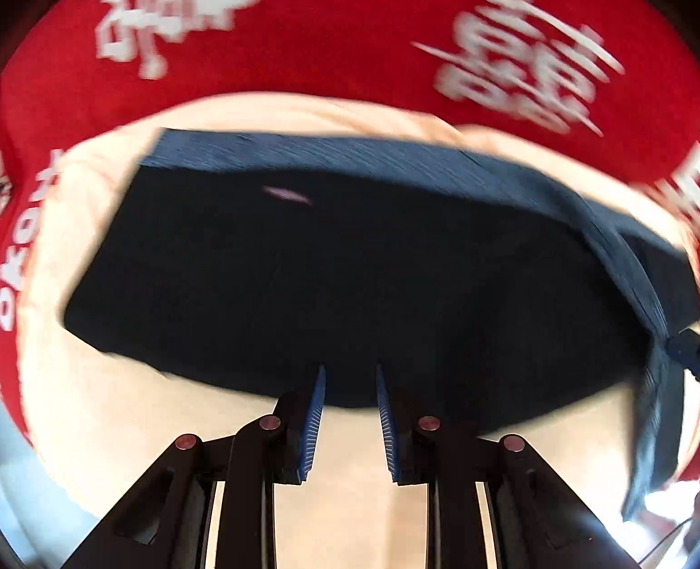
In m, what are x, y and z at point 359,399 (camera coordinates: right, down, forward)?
(0.006, 0.076, 0.175)

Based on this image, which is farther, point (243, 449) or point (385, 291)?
point (385, 291)

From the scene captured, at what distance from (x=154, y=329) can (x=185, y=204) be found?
0.104 meters

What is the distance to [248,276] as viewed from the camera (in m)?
0.188

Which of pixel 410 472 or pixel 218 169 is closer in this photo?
pixel 410 472

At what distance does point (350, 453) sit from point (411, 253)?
0.501 feet

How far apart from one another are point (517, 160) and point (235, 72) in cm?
31.4

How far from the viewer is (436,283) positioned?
0.200 meters

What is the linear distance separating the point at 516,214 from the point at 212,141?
0.948 ft

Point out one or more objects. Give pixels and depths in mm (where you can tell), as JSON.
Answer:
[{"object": "pale cloth", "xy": [136, 442], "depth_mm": 164}, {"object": "red blanket", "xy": [330, 48]}, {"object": "blue-grey waistband", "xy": [349, 150], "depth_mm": 219}]

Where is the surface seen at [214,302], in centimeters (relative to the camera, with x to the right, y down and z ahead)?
(-9.6, 1.2, 18.1)

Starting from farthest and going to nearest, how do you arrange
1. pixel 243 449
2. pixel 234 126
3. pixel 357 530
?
pixel 234 126, pixel 357 530, pixel 243 449

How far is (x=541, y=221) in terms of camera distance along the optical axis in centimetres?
21.0

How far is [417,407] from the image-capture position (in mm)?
86

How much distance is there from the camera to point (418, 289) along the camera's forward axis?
0.199 m

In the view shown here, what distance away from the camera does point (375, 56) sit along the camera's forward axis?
0.205 m

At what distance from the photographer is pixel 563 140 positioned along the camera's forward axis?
22.2 centimetres

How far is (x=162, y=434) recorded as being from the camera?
0.166 metres
